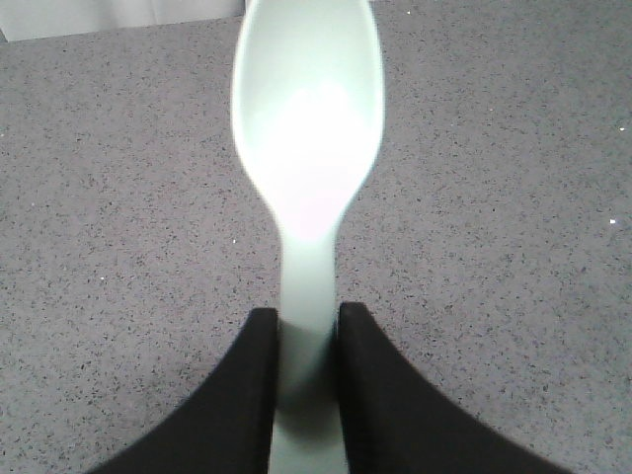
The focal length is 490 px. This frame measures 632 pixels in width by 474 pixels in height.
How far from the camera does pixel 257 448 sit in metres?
0.064

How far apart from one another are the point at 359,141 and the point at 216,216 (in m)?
0.333

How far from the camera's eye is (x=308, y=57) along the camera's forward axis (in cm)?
13.7

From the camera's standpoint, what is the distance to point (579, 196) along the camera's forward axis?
0.475m

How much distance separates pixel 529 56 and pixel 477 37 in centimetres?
6.4

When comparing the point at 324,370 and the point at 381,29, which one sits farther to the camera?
the point at 381,29

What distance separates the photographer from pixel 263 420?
0.072m

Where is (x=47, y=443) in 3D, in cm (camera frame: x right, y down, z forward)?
(-18.3, 16.3, 35.6)

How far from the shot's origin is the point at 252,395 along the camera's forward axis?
3.11 inches

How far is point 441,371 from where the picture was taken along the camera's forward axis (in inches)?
15.23

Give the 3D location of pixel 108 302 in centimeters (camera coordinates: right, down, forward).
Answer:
(-16.2, 7.1, 41.1)

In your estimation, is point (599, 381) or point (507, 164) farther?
point (507, 164)

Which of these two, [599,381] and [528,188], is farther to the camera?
[528,188]

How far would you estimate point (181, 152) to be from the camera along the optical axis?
0.493m

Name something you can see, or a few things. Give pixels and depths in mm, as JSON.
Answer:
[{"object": "spoon", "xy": [307, 179], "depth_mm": 134}]

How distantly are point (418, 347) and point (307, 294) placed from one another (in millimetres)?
310

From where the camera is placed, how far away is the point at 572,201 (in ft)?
1.545

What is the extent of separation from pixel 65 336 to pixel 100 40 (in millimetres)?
351
